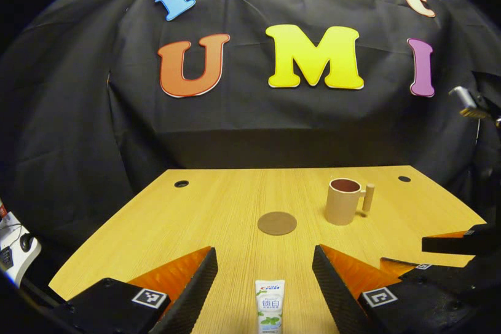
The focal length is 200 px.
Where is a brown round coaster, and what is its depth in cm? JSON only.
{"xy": [276, 223], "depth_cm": 42.4}
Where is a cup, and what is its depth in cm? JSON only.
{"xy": [345, 192], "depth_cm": 37.3}
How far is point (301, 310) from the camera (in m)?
0.218
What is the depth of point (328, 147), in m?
0.697
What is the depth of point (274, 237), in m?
0.383
